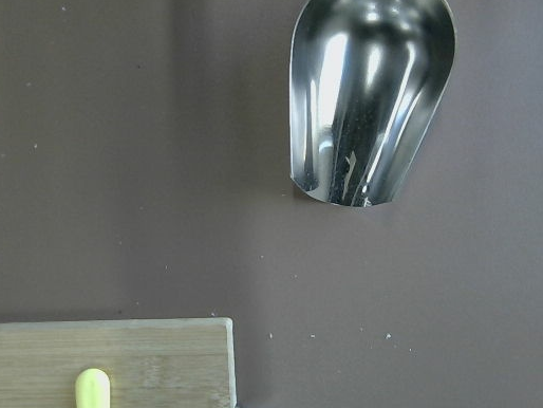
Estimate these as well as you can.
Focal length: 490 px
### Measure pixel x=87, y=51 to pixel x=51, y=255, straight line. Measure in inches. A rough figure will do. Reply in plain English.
The estimated distance from pixel x=51, y=255 to pixel x=87, y=51 is 6 in.

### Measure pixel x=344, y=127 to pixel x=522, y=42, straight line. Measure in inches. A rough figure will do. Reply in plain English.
The estimated distance from pixel x=522, y=42 to pixel x=344, y=127 is 5 in.

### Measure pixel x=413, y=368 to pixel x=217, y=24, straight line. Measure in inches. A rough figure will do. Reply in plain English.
The estimated distance from pixel x=217, y=24 to pixel x=413, y=368 is 11 in.

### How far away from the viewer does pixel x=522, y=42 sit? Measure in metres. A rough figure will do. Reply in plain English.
Pixel x=522, y=42 appears at a camera distance of 0.31 m.

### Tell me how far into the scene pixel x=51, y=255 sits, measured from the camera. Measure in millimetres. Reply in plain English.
Measured from the camera, pixel x=51, y=255 is 350 mm away.

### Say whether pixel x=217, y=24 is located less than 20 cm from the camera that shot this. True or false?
false

